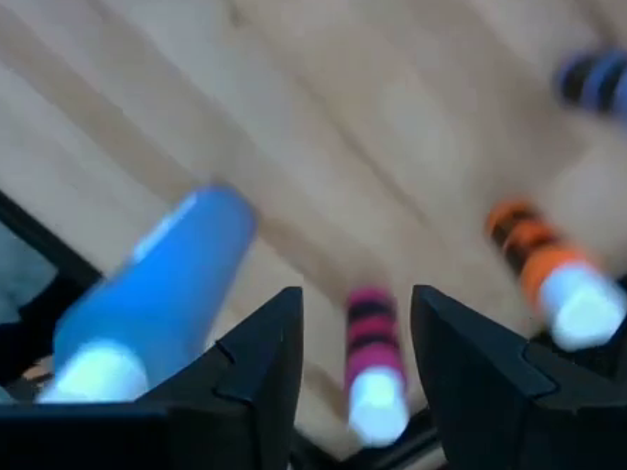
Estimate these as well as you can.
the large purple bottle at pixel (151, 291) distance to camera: 174 mm
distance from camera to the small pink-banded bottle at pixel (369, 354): 238 mm
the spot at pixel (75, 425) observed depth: 35 mm
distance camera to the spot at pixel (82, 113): 269 mm
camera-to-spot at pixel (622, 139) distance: 246 mm
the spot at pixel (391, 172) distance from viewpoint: 267 mm
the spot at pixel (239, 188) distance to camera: 279 mm
